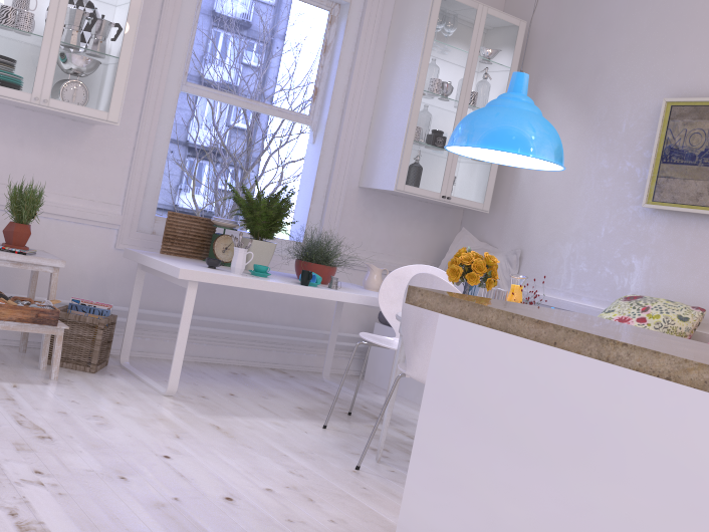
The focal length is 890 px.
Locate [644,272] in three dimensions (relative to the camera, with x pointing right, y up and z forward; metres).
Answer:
(1.64, -0.04, 5.10)

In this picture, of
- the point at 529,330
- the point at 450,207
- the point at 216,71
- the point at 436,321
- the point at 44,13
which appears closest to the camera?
the point at 529,330

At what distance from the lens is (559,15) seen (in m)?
5.89

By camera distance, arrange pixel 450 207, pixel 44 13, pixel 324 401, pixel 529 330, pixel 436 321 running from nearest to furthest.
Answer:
pixel 529 330, pixel 436 321, pixel 44 13, pixel 324 401, pixel 450 207

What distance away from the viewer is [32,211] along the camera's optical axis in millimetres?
4183

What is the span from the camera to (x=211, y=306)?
17.6 feet

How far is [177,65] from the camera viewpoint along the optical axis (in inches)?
199

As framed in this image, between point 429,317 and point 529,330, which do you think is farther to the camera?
point 429,317

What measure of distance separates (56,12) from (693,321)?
351 centimetres

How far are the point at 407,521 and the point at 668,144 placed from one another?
358 centimetres

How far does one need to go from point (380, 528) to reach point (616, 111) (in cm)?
338

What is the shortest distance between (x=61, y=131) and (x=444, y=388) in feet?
11.0

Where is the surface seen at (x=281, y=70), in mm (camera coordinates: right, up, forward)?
(-458, 1230, 5558)

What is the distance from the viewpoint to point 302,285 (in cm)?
455

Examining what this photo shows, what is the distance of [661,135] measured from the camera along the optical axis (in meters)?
5.05

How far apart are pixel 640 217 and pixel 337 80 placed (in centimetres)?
204

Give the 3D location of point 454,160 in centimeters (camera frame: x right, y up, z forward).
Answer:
(65, 69, 575)

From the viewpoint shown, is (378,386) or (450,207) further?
(450,207)

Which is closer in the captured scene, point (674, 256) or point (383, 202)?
point (674, 256)

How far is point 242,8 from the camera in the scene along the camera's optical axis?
17.5ft

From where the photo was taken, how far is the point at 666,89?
514cm

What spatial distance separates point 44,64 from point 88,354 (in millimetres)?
1432

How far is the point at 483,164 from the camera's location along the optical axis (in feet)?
19.4
